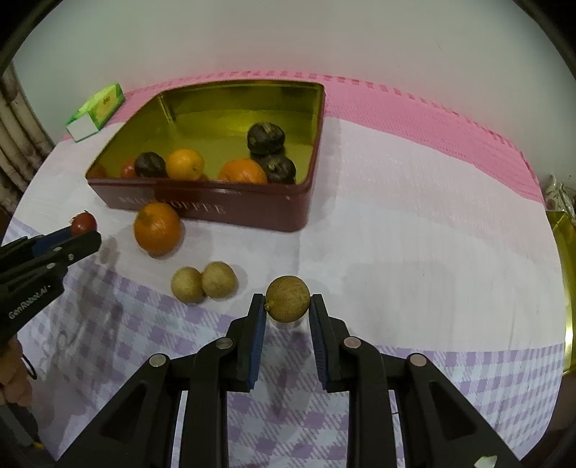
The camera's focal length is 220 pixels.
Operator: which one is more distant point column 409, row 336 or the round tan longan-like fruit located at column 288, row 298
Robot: Point column 409, row 336.
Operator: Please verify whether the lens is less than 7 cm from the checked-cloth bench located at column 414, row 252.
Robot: No.
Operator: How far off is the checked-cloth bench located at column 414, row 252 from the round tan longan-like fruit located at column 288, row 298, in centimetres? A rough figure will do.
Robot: 12 cm.
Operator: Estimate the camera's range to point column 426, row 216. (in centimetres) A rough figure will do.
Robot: 18 cm.
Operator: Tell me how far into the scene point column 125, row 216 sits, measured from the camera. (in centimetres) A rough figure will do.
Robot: 19 cm.
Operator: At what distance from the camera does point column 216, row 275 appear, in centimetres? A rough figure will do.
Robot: 14 cm.
